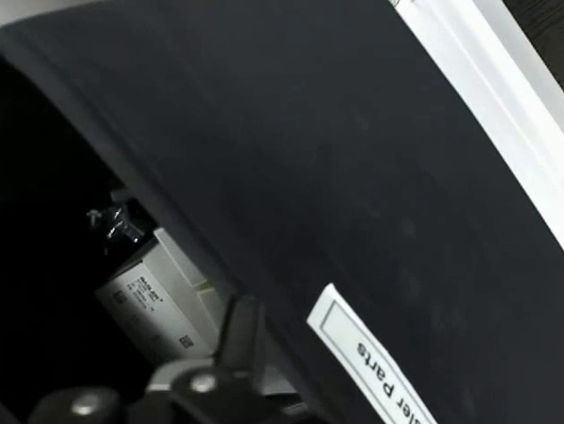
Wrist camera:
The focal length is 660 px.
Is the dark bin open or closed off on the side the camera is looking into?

It's open, and you can see some of what's inside.

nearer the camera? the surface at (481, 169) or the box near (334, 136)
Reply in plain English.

Going with the box near (334, 136).

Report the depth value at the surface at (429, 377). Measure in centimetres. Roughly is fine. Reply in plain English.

It's roughly 24 centimeters from the lens.

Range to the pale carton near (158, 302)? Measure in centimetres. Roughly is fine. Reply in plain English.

About 48 centimeters.

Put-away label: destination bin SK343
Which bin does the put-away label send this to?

Bin SK343

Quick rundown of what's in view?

A dark bin with a white label, a pale carton with printed stickers, something dark and shiny beside it, part of the gripper, and a white strip at the upper right.

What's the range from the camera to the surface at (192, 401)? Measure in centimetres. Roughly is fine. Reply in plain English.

Approximately 11 centimeters.

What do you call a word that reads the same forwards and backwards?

It's called a palindrome, like "level".

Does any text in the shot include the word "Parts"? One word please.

Yes

